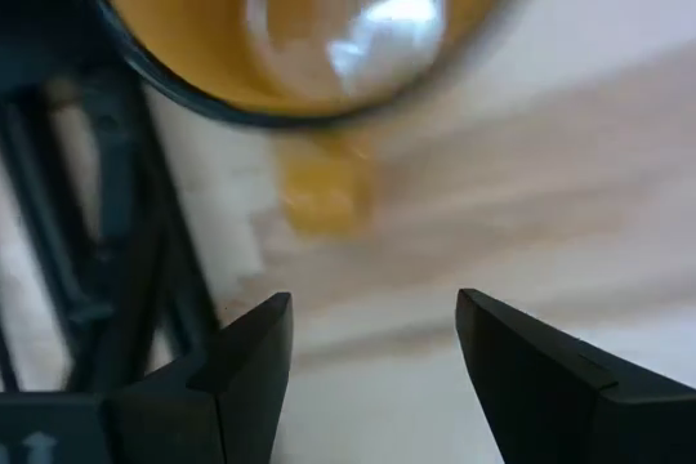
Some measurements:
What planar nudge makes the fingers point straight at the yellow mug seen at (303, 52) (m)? 0.02 metres left / 0.07 metres up
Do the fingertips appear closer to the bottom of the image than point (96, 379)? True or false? false
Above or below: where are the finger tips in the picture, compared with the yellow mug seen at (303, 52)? below
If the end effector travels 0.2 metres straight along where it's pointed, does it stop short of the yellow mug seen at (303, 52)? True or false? false
